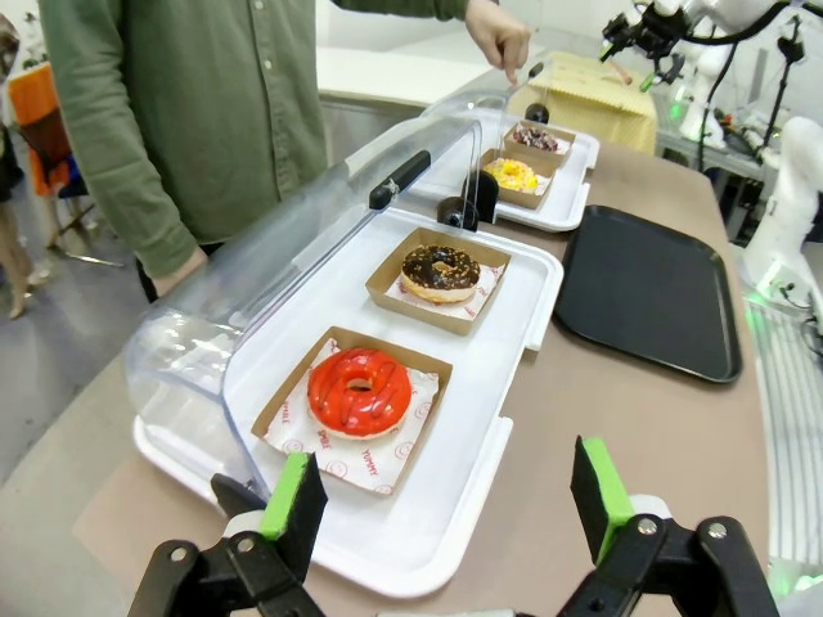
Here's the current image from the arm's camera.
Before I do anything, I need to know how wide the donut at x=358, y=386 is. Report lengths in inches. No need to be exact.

4 inches

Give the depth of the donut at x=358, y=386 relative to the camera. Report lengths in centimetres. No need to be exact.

41 centimetres

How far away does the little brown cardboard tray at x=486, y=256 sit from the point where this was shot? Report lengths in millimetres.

587 millimetres

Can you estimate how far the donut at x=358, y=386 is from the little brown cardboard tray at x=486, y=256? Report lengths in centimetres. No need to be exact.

27 centimetres

